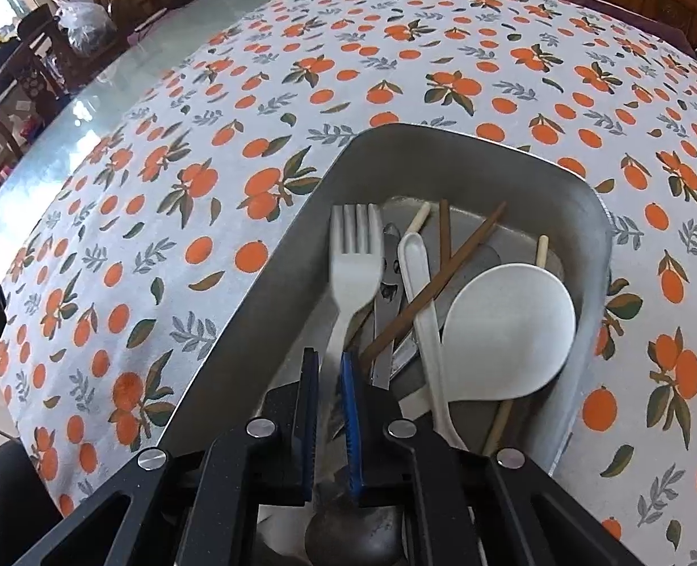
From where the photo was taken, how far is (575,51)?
25.0 centimetres

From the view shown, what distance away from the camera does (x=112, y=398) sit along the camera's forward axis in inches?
6.85

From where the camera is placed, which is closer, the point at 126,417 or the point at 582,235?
the point at 582,235

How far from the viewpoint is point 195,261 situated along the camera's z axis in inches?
8.15

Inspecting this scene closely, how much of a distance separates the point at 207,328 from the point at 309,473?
13.5 cm

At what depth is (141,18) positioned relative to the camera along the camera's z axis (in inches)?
41.02

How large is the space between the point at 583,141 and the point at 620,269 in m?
0.105

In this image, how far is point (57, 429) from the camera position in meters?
0.169

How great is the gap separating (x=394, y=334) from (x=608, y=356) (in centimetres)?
11.2

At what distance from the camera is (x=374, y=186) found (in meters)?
0.177

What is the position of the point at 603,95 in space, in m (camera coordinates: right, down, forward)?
(0.229, -0.163, 0.215)

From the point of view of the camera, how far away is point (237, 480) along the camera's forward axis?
0.060m

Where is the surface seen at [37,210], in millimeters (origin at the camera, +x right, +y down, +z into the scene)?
(-393, -91, 306)

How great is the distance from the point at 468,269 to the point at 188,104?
326 mm

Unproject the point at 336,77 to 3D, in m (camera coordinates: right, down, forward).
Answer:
(-0.008, -0.183, 0.273)

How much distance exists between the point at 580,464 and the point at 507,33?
38.9 centimetres

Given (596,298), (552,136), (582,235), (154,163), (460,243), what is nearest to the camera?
(596,298)

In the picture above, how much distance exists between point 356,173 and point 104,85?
2.050 feet

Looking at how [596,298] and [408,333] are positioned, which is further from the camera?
[408,333]

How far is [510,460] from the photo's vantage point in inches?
2.59

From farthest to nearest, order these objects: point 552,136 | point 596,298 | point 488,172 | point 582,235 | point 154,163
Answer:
point 154,163 → point 552,136 → point 488,172 → point 582,235 → point 596,298

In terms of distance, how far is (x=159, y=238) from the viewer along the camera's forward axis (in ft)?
0.736

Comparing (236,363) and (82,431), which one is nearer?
(236,363)
